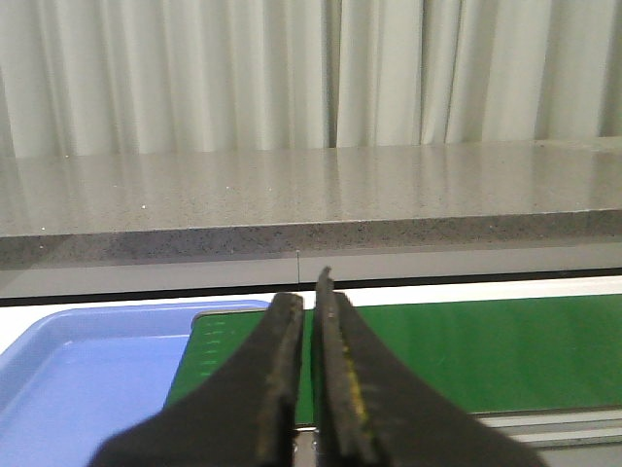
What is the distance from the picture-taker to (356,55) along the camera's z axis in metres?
1.147

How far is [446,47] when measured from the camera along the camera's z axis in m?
1.138

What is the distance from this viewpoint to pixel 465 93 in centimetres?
118.0

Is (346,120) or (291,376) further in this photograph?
(346,120)

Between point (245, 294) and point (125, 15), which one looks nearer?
point (245, 294)

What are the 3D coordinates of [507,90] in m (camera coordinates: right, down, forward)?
(0.491, -0.303, 1.202)

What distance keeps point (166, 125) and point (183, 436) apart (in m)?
1.194

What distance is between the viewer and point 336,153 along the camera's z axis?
3.725 feet

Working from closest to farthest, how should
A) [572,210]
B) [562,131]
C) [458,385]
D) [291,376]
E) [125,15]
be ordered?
[291,376] → [458,385] → [572,210] → [125,15] → [562,131]

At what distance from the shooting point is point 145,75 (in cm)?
112.7

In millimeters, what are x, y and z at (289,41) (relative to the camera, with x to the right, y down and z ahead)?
(-54, -408, 1146)

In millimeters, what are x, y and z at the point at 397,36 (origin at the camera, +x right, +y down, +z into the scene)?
(202, -412, 1126)

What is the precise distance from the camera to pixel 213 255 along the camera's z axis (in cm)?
61.8

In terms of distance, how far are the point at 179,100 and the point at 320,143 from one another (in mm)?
358

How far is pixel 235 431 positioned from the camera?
61mm

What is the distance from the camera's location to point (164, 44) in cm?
112.5

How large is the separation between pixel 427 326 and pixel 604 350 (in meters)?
0.133

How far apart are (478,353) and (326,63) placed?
912mm

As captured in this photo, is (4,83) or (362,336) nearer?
(362,336)

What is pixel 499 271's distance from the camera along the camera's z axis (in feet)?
2.127

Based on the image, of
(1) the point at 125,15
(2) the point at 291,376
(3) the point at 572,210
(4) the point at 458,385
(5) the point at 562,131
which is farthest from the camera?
(5) the point at 562,131

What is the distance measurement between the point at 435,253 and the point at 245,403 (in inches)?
23.33

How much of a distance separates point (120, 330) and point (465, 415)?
0.530 metres
